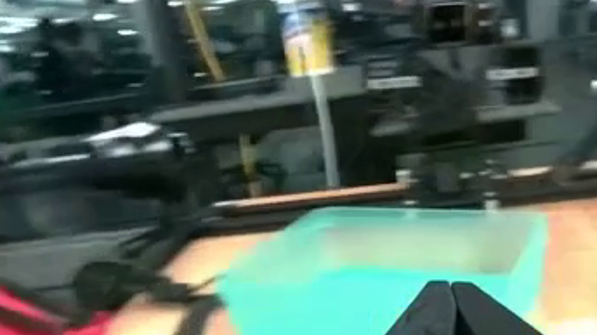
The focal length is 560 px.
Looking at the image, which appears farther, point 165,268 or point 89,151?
point 89,151

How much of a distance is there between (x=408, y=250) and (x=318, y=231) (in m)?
0.100

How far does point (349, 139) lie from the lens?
1.098 m

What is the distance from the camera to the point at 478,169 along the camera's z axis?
0.746 metres

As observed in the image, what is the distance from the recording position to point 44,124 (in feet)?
12.102

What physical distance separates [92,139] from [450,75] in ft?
6.396

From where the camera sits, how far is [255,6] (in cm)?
304.5

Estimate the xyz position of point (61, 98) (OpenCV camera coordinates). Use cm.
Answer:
(-137.0, -39.8, 365.9)

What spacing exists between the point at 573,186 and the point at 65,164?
71.94 inches

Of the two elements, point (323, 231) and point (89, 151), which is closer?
point (323, 231)

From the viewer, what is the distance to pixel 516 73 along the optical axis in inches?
22.25

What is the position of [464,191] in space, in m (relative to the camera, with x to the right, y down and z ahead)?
(0.224, 0.032, 0.734)

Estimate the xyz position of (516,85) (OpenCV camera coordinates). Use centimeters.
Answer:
(22.8, -8.7, 56.8)

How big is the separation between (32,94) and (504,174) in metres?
3.485

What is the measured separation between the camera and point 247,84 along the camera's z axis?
1.281 m

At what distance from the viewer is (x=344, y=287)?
1.865ft

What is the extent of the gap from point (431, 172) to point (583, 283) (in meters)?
0.289

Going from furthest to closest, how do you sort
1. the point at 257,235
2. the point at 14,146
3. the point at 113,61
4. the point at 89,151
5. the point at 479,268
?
the point at 113,61, the point at 14,146, the point at 89,151, the point at 257,235, the point at 479,268

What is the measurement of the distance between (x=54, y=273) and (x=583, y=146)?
3.165 m

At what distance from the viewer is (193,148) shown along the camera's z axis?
1191mm

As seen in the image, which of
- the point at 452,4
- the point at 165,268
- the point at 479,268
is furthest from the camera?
the point at 165,268

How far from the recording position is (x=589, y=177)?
71.9 cm

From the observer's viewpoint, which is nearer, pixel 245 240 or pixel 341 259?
pixel 341 259
